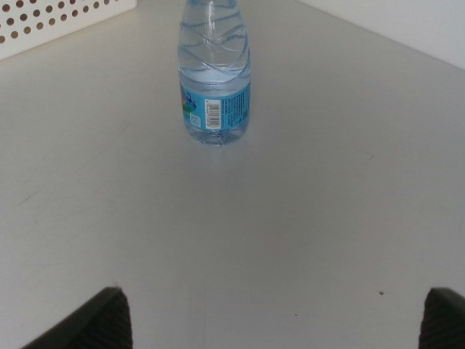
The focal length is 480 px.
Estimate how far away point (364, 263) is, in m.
0.378
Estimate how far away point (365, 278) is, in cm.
36.9
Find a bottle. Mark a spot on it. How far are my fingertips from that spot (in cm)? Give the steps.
Where the fingertips would meet: pixel (275, 323), depth ~ 11.9 cm
Bottle: pixel (213, 51), depth ~ 40.0 cm
Ahead = object depth - fingertip depth = 40.0 - 11.9 = 28.1 cm
Right of the fingertips ~ -3.4 cm
Down from the fingertips ~ -15.0 cm
Straight-line distance = sqrt(ahead**2 + right**2 + down**2) = sqrt(28.1**2 + (-3.4)**2 + (-15.0)**2) = 32.0 cm
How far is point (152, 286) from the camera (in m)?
0.355
